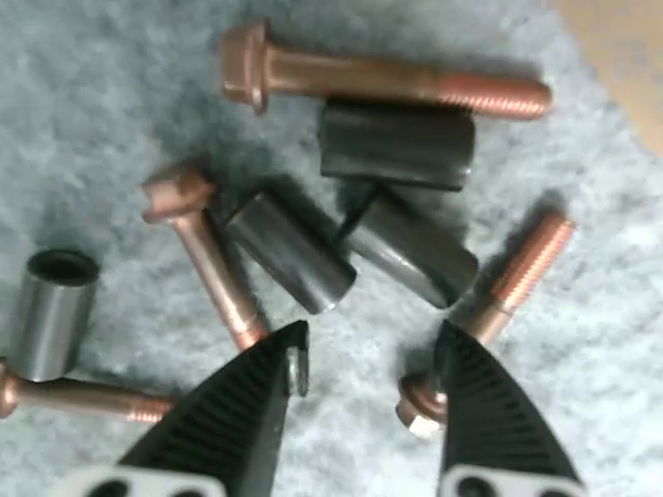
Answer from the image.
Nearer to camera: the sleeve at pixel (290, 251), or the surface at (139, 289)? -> The sleeve at pixel (290, 251).
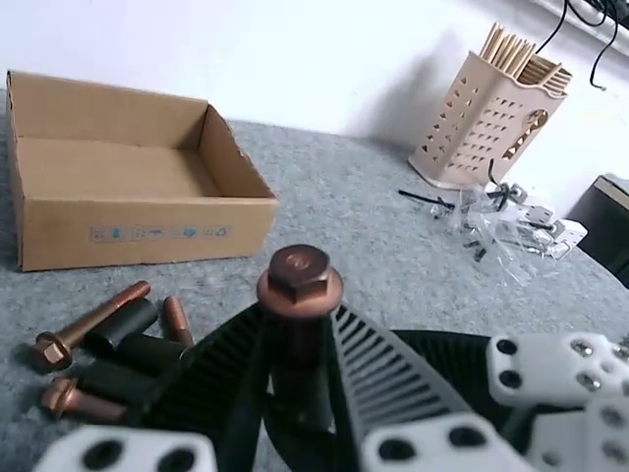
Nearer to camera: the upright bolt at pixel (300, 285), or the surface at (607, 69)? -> The upright bolt at pixel (300, 285).
